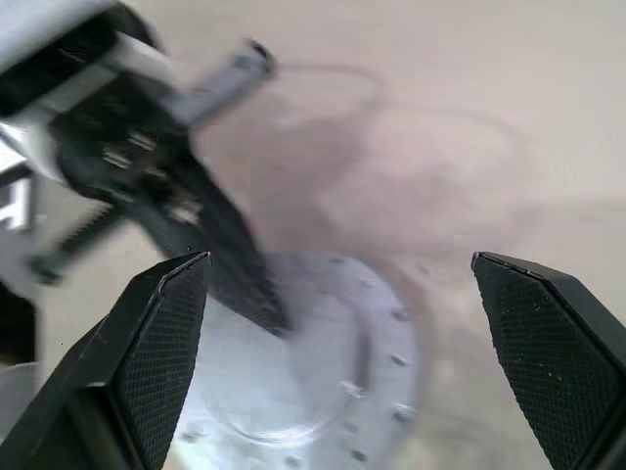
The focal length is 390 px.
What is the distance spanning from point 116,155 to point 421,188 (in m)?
0.144

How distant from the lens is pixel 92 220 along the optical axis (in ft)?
0.523

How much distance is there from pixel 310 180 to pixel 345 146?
3.1 cm

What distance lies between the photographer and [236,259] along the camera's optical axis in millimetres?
138

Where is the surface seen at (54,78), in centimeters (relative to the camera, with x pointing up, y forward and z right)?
(5.0, 12.3, -8.2)

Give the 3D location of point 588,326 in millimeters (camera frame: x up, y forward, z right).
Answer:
(-15, 64, 47)

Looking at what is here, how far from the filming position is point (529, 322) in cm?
7.7

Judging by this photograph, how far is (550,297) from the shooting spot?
7.2 cm

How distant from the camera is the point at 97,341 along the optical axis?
0.062m

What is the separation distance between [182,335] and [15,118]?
10.0 centimetres

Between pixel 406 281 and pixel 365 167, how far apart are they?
0.075 m

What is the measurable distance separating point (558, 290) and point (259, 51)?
13.5cm

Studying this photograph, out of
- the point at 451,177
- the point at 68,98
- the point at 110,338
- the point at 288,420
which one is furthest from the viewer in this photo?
the point at 451,177

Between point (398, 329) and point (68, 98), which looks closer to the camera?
point (68, 98)

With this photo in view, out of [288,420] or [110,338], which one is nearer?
[110,338]

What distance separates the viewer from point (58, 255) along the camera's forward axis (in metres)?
0.155

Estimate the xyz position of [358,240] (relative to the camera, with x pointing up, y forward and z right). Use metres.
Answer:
(-0.003, 0.195, 0.025)

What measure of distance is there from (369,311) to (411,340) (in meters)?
0.021

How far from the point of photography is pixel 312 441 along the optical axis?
0.153 m

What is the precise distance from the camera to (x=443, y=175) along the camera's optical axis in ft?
0.662

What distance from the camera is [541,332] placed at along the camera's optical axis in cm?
7.3

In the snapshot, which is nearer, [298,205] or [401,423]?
[401,423]

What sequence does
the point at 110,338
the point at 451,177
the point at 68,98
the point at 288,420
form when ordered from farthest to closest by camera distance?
1. the point at 451,177
2. the point at 288,420
3. the point at 68,98
4. the point at 110,338
